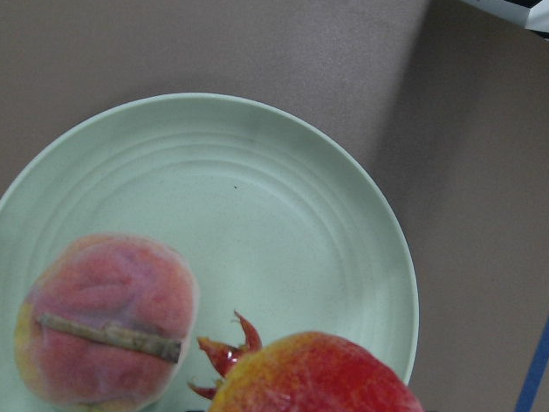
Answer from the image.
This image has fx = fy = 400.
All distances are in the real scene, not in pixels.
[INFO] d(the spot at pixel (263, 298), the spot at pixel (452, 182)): 5.4 in.
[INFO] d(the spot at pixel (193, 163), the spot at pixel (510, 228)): 7.8 in.
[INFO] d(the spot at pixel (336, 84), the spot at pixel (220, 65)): 2.8 in.
